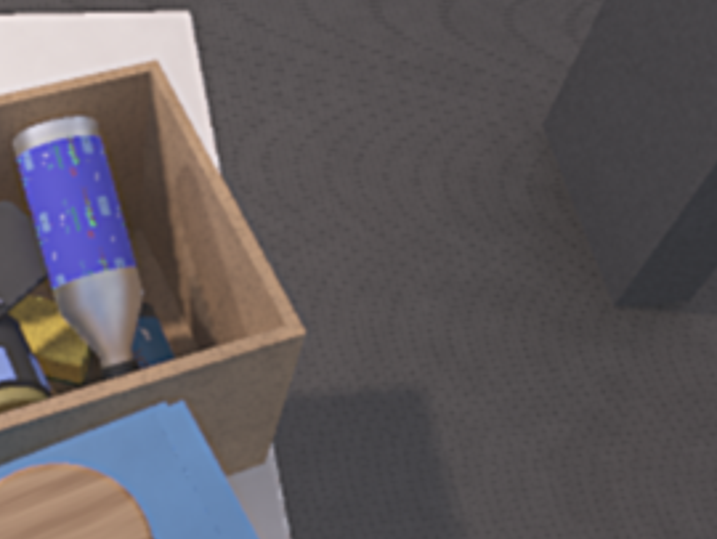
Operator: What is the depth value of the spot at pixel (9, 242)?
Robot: 90.2 cm
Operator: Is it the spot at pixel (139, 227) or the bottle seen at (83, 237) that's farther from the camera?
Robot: the spot at pixel (139, 227)
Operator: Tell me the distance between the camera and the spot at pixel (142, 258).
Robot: 110.2 cm
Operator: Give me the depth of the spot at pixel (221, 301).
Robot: 95.1 cm
